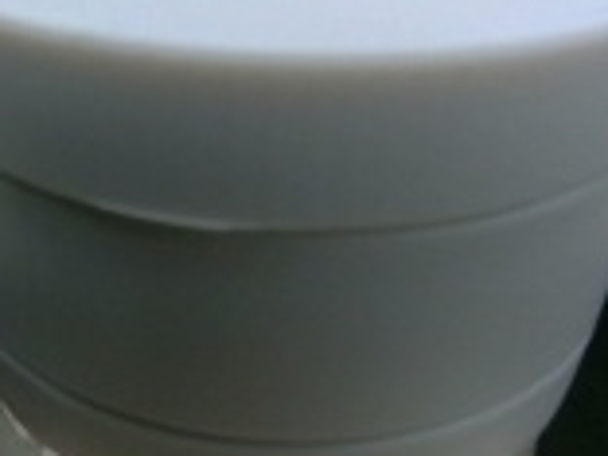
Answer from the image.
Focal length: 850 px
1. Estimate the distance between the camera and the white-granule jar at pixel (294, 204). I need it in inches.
1.9 inches
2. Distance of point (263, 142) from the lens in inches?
1.8 inches
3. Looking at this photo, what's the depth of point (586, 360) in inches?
3.4 inches
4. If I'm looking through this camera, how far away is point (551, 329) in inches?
2.5 inches
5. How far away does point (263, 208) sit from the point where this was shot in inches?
1.9 inches
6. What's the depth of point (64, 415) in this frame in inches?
2.4 inches
